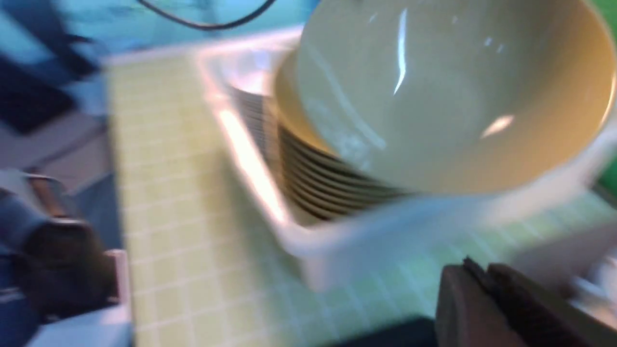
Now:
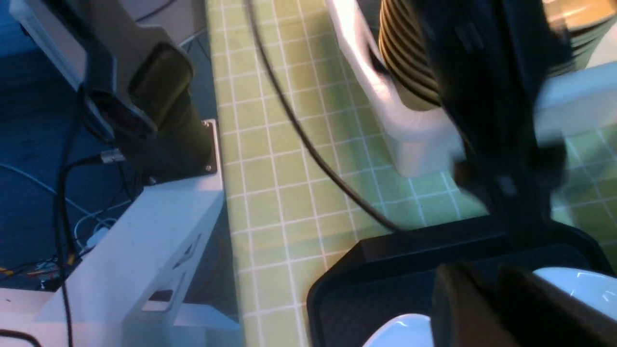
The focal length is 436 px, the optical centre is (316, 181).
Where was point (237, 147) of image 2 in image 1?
[145, 279]
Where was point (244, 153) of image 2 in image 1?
[154, 281]
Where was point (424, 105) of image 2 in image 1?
[321, 221]
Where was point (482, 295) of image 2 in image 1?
on the gripper
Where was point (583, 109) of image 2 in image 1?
[455, 214]
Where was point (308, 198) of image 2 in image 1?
[220, 324]
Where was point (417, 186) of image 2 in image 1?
[326, 299]
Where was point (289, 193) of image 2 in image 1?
[201, 320]
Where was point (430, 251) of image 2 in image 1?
out of view
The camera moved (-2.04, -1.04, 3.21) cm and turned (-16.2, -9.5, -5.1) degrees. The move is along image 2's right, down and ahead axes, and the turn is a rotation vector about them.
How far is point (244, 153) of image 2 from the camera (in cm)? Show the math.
Match in image 1: (154, 281)
Lens distortion: small
With the camera's turn undone = (154, 281) rotated by (16.2, 9.5, 5.1) degrees = (232, 144)
Disparity in x = 232 − 244 = -12 px
Pixels from centre = 232 − 316 = -84 px
Depth = (focal length × move right − pixels from centre × move ahead) ÷ disparity = (436 × (-2.04) − (-84) × 3.21) ÷ (-12) = (-889.44 − (-269.64)) ÷ (-12) = -619.8 ÷ (-12) = 51.6 cm
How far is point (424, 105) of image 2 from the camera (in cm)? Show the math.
Match in image 1: (321, 221)
Lens distortion: small
With the camera's turn undone = (321, 221) rotated by (16.2, 9.5, 5.1) degrees = (397, 100)
Disparity in x = 397 − 424 = -27 px
Pixels from centre = 397 − 316 = 81 px
Depth = (focal length × move right − pixels from centre × move ahead) ÷ disparity = (436 × (-2.04) − 81 × 3.21) ÷ (-27) = (-889.44 − 260.01) ÷ (-27) = -1149.45 ÷ (-27) = 42.6 cm
